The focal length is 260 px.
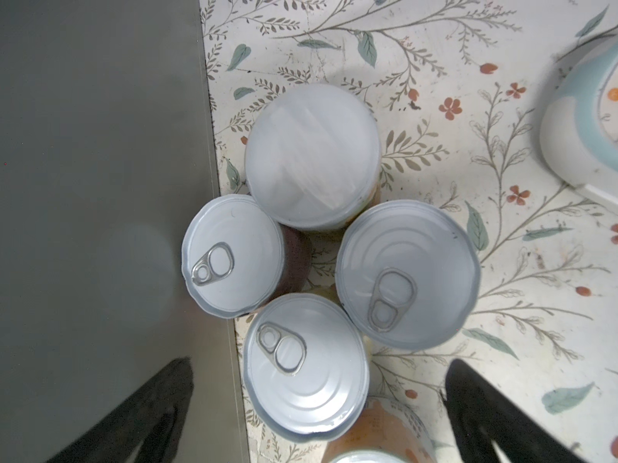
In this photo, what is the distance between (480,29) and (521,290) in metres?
0.192

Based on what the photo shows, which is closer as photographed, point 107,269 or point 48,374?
point 48,374

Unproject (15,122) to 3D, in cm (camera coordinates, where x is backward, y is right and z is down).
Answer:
(-11.5, -12.5, -4.4)

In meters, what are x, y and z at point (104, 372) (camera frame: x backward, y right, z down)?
(-0.128, -0.096, 0.063)

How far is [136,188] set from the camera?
0.165 m

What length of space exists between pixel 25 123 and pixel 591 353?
1.071 ft

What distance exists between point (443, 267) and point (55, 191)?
0.191 metres

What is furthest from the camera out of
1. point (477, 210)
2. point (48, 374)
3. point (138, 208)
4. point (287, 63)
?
point (287, 63)

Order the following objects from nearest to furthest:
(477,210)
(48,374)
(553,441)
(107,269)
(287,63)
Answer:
(553,441)
(48,374)
(107,269)
(477,210)
(287,63)

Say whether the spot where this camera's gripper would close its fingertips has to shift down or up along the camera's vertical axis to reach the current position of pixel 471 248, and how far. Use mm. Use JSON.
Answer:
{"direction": "up", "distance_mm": 40}

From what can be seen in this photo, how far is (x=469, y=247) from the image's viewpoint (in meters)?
0.133

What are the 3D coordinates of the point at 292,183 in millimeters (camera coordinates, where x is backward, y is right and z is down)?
(-140, -9, -24)

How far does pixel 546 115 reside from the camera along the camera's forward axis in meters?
0.164

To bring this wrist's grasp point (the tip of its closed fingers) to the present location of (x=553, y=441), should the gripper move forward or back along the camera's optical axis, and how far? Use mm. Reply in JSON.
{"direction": "back", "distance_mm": 33}

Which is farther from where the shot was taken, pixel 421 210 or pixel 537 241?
pixel 537 241

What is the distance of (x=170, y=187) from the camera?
0.631 ft

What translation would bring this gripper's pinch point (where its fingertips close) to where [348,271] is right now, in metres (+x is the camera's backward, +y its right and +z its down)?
(-0.052, 0.020, -0.027)

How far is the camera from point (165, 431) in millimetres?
82

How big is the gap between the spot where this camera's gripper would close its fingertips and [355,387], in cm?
5.9

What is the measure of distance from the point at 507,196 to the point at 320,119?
148mm

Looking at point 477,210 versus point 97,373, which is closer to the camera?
point 97,373

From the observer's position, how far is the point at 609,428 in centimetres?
15.2

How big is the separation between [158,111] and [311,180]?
14.1 cm

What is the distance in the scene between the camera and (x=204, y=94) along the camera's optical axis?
0.859 ft

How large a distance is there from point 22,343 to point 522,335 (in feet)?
0.857

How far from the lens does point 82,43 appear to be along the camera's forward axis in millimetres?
150

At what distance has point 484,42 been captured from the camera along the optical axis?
198 mm
